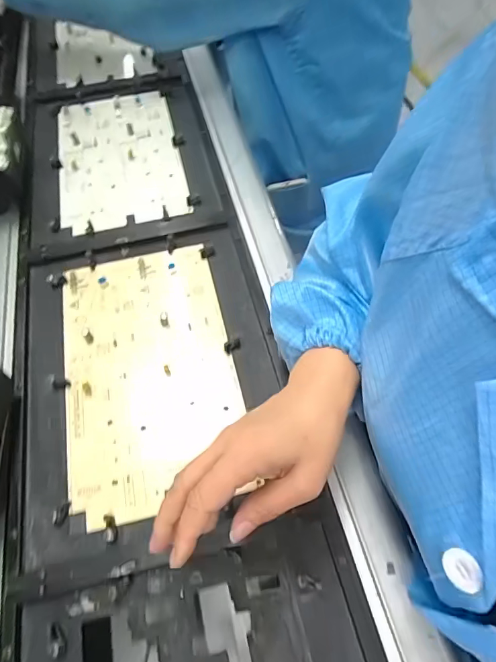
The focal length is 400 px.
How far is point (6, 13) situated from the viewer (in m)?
0.62

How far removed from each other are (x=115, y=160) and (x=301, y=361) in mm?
439

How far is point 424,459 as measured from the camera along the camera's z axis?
0.23m

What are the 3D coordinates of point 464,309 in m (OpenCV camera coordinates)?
(0.107, -0.011, 0.203)

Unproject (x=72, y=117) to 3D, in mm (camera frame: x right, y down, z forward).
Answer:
(-273, -332, 606)

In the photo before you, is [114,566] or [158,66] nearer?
[114,566]

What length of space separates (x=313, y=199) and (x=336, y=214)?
1.659 ft

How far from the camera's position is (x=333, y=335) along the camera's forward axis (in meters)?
0.30

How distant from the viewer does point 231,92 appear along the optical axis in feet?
2.21

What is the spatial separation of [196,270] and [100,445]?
223mm

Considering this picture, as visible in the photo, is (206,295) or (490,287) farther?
(206,295)

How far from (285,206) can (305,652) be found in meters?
0.72

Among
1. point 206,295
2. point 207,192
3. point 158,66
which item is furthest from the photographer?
point 158,66

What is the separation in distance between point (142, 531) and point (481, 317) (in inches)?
11.95

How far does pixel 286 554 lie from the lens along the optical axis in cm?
33.4

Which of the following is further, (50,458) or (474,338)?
(50,458)

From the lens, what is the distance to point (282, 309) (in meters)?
0.33

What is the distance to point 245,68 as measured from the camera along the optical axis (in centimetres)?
64.9

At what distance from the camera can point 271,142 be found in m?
0.72

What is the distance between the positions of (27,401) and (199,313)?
0.20 metres

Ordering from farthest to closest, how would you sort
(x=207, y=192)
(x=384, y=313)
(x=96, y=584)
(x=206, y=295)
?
(x=207, y=192) → (x=206, y=295) → (x=96, y=584) → (x=384, y=313)

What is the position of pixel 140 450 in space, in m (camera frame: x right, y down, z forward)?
(-0.101, 0.112, 0.371)

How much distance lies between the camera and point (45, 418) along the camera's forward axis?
384 millimetres
